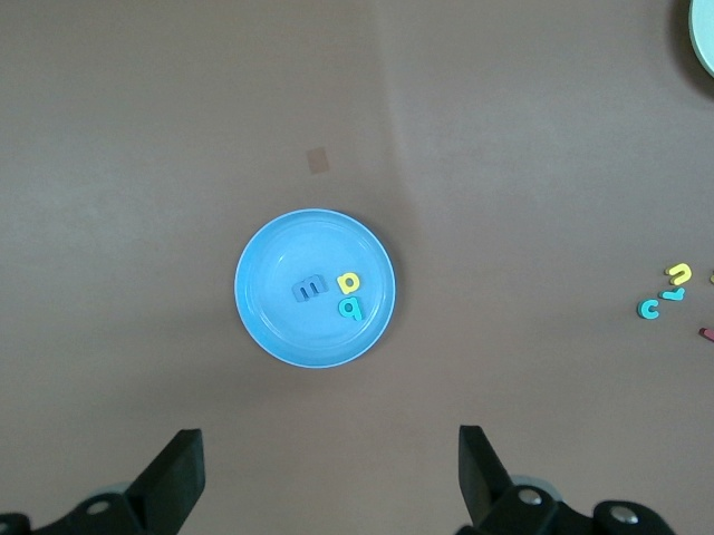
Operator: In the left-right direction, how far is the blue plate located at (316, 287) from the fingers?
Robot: 4.6 centimeters to the left
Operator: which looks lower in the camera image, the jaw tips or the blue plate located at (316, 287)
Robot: The jaw tips
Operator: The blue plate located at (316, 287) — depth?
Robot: About 54.7 centimeters
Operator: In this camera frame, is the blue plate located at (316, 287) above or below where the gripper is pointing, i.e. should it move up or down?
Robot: Up
